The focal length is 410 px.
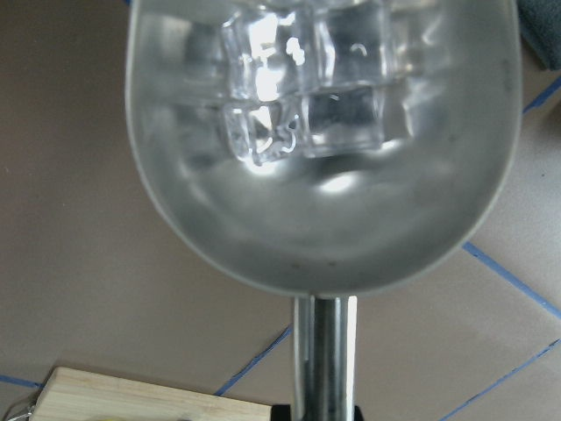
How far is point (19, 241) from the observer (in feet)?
1.076

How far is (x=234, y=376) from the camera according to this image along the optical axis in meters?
0.492

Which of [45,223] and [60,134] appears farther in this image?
[45,223]

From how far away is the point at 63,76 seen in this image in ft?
0.866

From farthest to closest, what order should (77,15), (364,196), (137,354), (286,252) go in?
(137,354) > (77,15) > (364,196) > (286,252)

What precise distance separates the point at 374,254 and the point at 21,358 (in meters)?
0.420

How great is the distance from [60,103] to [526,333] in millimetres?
630

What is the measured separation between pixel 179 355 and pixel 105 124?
0.904ft

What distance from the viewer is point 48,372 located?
0.424 metres

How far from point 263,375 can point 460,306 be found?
0.850ft

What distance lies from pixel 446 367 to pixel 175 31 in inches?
23.26

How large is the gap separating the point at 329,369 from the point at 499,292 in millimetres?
494

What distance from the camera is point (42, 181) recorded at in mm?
302

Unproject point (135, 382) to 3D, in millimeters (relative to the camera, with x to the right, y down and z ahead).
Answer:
(-164, 195, 456)

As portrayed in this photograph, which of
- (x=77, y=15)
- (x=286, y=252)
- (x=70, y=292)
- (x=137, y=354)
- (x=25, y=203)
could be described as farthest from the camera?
(x=137, y=354)

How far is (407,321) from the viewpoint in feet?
1.634

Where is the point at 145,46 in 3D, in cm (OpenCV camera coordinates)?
(-5.2, -6.2, 15.4)

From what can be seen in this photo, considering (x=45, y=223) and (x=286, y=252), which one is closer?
(x=286, y=252)

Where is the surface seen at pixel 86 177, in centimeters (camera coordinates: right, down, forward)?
(-14.8, -2.4, 30.8)

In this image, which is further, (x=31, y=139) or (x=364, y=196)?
(x=31, y=139)

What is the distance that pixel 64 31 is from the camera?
0.249 metres

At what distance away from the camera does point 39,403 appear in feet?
1.398

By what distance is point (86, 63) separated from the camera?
26.2 cm
